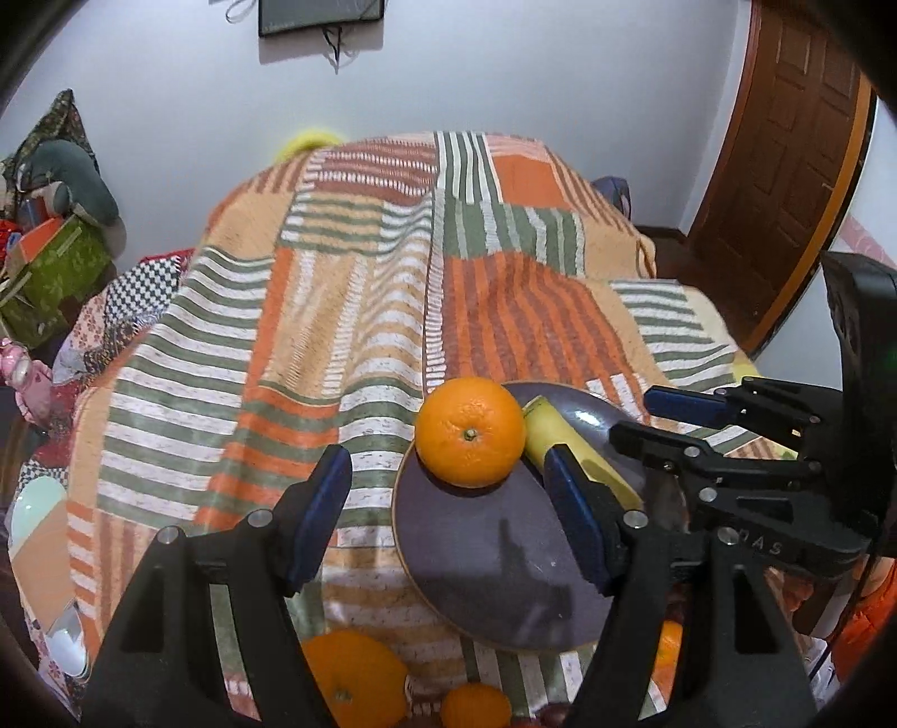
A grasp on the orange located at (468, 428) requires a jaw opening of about 0.07 metres.
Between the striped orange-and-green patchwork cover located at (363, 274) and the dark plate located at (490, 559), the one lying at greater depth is the striped orange-and-green patchwork cover.
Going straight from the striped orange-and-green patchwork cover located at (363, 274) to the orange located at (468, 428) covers 0.24 metres.
